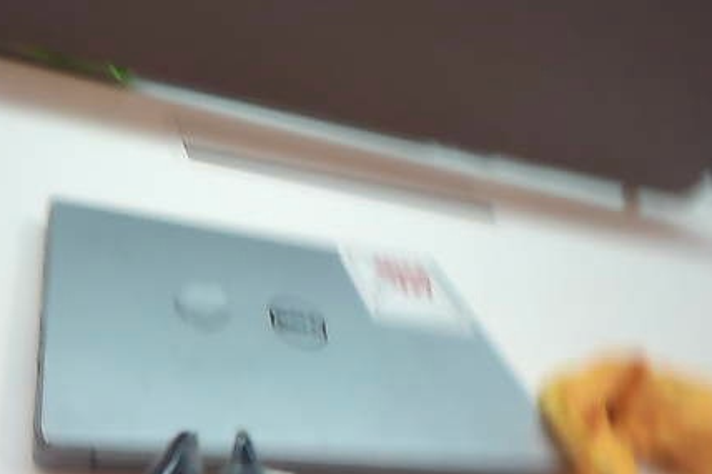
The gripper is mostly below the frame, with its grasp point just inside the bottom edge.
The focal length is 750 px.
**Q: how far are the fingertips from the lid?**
Distance is 381mm.

